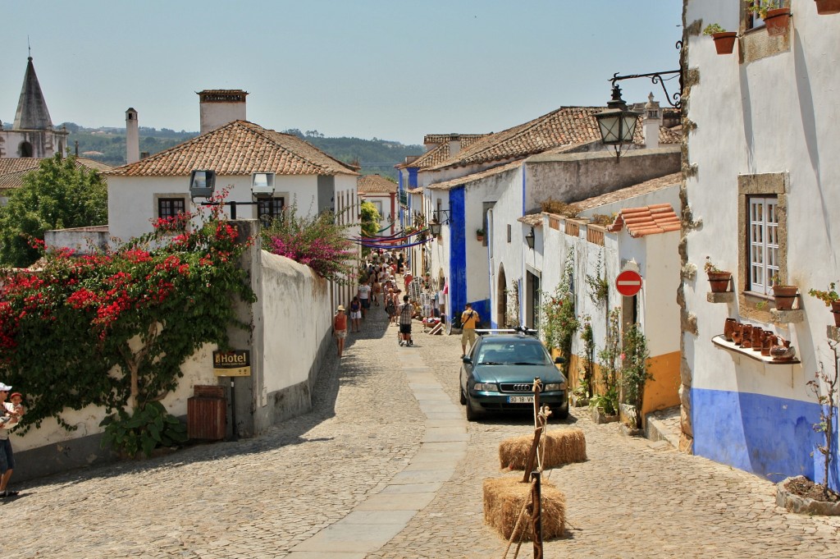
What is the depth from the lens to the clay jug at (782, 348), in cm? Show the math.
Edge pixels: (769, 352), (795, 352)
Actual size across the view ≈ 24.4 cm
Size in the image = 795 - 769 = 26 px
Focal length ≈ 930 px
Distance = focal length × actual size / size in the image = 930 × 24.4 / 26 = 872.8 cm
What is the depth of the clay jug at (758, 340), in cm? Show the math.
Edge pixels: (758, 326), (756, 350)
Actual size across the view ≈ 24.2 cm
Size in the image = √((758 - 756)² + (350 - 326)²) = 24 px
Distance = focal length × actual size / size in the image = 930 × 24.2 / 24 = 937.8 cm
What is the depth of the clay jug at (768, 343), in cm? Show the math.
Edge pixels: (769, 330), (769, 356)
Actual size across the view ≈ 24.8 cm
Size in the image = 356 - 330 = 26 px
Distance = focal length × actual size / size in the image = 930 × 24.8 / 26 = 887.1 cm
